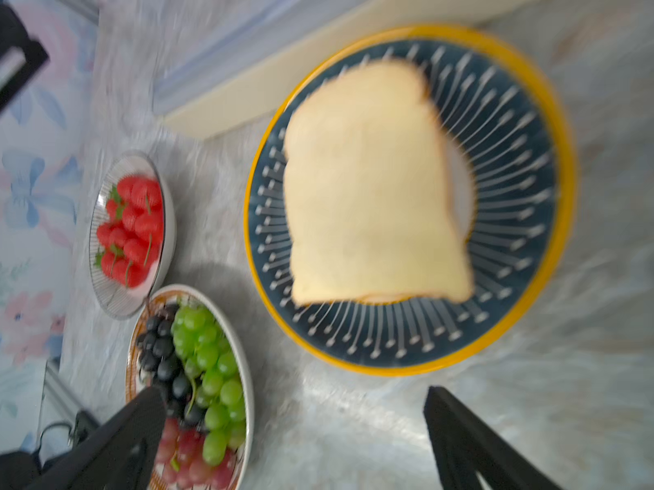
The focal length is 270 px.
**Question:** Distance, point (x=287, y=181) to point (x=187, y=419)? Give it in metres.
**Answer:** 0.224 m

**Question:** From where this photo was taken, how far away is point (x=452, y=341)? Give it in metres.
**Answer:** 0.168 m

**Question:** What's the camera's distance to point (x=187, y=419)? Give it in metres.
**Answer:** 0.244 m

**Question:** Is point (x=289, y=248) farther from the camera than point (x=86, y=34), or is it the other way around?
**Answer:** point (x=86, y=34)

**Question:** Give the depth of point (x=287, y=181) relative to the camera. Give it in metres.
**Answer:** 0.220 m

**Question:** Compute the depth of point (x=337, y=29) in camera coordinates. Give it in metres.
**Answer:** 0.193 m

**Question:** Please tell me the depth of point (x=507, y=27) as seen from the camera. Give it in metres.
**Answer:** 0.196 m

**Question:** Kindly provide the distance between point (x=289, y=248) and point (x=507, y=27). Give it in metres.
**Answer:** 0.209 m

